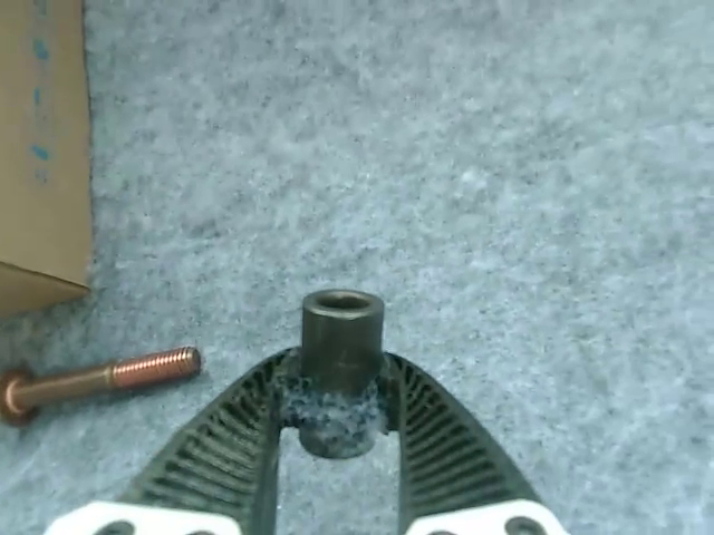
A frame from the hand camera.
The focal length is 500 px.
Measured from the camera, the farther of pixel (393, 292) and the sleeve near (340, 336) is pixel (393, 292).
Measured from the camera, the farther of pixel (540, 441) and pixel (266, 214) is pixel (266, 214).
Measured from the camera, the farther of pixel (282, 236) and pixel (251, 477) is pixel (282, 236).
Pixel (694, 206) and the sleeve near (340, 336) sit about 12.0 cm from each other.
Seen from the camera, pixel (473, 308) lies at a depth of 15.8 cm.
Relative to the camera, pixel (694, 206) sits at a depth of 15.3 cm.
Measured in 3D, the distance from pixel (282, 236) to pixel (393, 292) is 4.5 cm.
